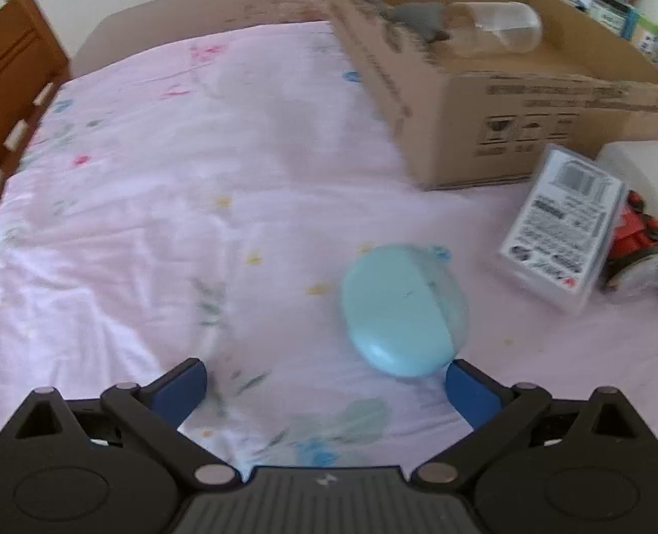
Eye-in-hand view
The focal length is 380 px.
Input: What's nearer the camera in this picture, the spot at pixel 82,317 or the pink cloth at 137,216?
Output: The spot at pixel 82,317.
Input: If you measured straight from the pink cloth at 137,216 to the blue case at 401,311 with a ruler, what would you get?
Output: 15.3cm.
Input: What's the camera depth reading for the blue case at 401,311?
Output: 14.3cm.
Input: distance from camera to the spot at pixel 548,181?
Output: 17.5cm.
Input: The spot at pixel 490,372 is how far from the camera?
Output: 15.0cm.
